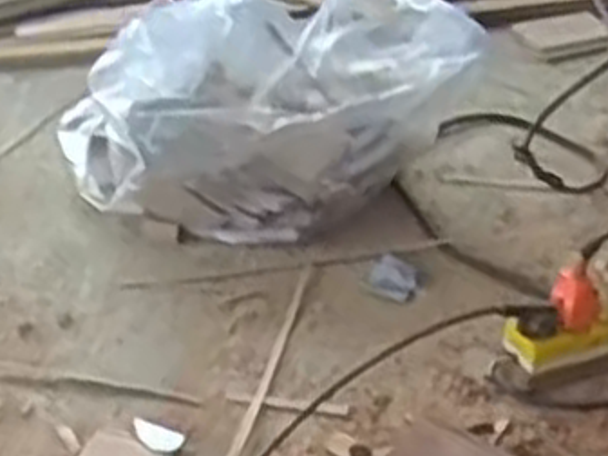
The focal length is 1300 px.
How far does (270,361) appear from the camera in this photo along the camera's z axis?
1180mm

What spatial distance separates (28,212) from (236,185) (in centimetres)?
24.2

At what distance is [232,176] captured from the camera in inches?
52.93

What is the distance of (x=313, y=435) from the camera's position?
1093mm

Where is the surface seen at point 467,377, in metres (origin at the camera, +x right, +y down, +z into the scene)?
(0.144, 0.132, 1.150)

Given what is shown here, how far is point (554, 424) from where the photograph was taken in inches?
42.70

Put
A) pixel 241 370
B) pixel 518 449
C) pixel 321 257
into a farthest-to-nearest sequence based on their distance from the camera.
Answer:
1. pixel 321 257
2. pixel 241 370
3. pixel 518 449

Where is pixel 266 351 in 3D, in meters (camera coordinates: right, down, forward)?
(-0.034, 0.114, 1.192)

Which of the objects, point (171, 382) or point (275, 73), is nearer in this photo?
point (171, 382)

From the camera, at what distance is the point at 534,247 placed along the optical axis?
132.7 centimetres

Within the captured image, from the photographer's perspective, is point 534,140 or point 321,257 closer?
point 321,257

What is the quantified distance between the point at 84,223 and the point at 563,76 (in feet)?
2.12

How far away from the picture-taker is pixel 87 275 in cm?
130.5

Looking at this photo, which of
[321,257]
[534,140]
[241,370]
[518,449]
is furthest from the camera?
[534,140]

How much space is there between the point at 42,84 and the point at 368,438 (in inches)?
30.43

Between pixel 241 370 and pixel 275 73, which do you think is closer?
pixel 241 370

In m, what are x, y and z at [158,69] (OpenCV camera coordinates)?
(-0.149, -0.162, 1.334)

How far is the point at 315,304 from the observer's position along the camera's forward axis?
1257mm

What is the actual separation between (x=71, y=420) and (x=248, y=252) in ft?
0.92

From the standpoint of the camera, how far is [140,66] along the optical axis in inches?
52.52

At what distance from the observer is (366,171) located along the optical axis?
52.25 inches

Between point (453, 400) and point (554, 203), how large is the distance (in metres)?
0.35

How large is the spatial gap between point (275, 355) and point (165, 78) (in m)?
0.33
